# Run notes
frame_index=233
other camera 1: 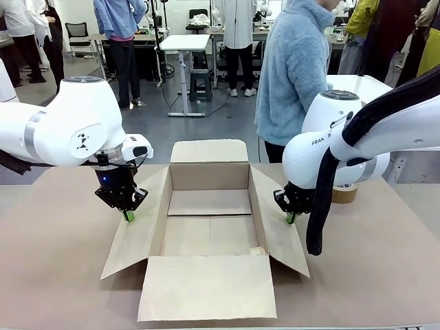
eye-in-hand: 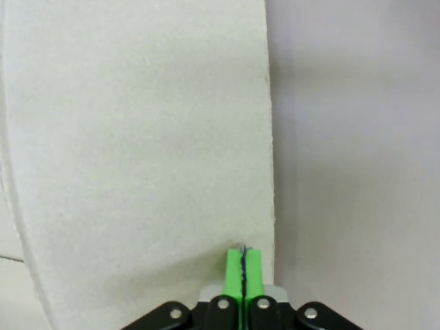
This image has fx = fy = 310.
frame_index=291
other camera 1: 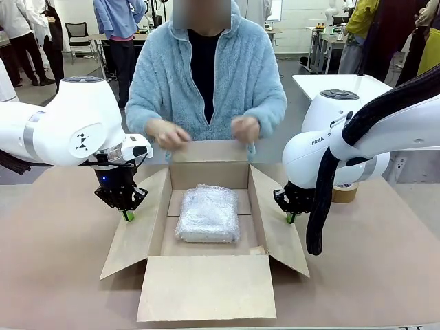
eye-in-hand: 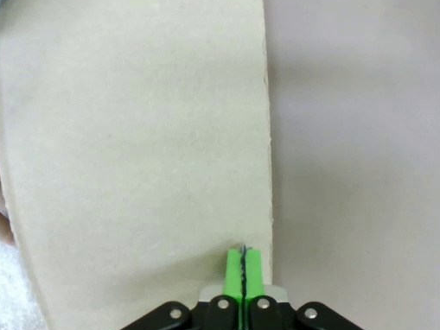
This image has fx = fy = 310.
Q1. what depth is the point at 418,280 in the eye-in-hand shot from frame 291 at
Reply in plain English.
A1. Approximately 17.8 centimetres.

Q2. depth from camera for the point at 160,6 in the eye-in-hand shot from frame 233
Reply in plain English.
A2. Roughly 11.7 centimetres from the viewpoint.

